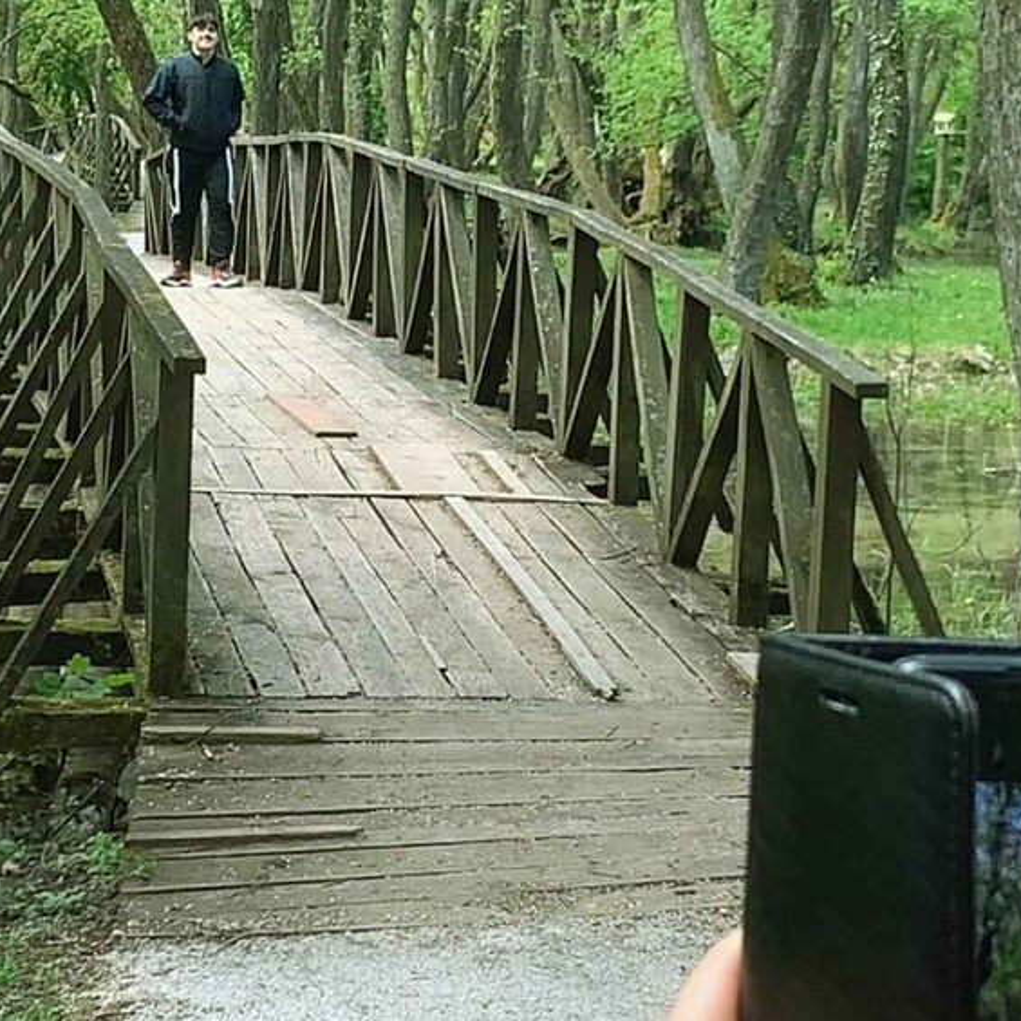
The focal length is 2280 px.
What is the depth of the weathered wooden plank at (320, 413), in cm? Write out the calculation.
Opposite edges: (278, 394), (348, 438)
Real size ≈ 36.2 cm
Apparent size = √((348 − 278)² + (438 − 394)²) = 83 px
Distance from the camera = focal length × real size / apparent size = 2280 × 36.2 / 83 = 994.4 cm
